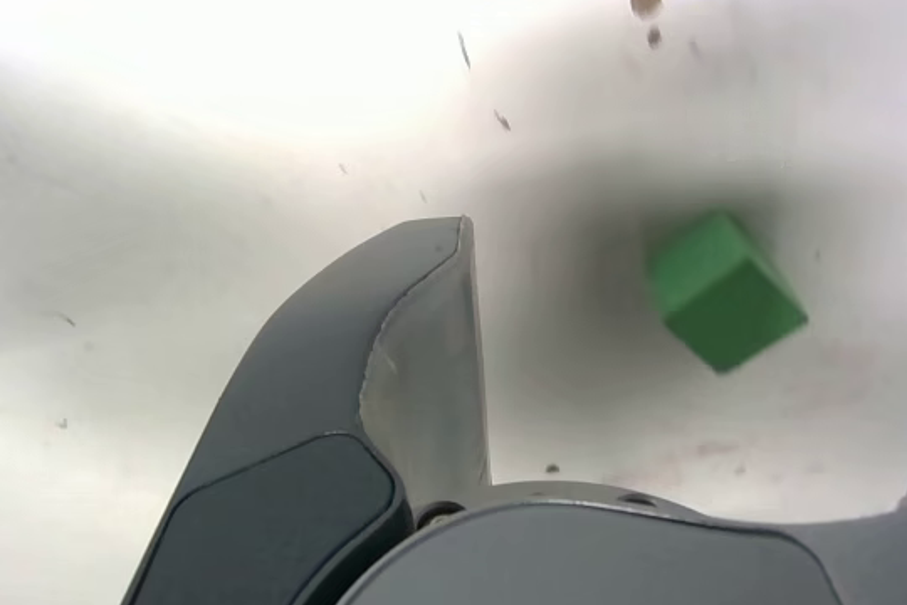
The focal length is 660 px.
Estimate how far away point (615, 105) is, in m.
0.24
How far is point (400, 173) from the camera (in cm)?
26.0
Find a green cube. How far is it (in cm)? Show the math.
Pixel: (723, 296)
Edge pixels: (680, 234), (758, 352)
Span in pixels = √((758 - 680)² + (352 - 234)²) = 141 px
True span ≈ 5.5 cm
Depth = focal length × true span / span in pixels = 660 × 5.5 / 141 = 25.7 cm
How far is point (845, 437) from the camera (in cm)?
32.5
